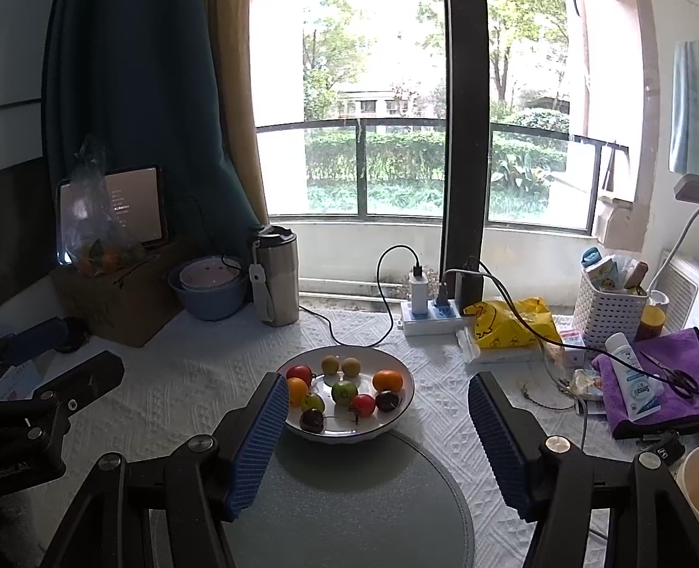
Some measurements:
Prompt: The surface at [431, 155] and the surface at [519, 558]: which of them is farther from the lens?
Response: surface at [431, 155]

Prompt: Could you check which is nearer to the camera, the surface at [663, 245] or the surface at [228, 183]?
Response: surface at [228, 183]

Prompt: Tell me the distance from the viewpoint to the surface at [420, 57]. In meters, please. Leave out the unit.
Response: 1.36

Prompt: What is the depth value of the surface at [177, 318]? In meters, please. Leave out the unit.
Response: 0.61

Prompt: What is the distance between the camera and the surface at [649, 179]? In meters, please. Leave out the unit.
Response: 1.38

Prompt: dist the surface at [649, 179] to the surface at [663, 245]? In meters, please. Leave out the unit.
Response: 0.42

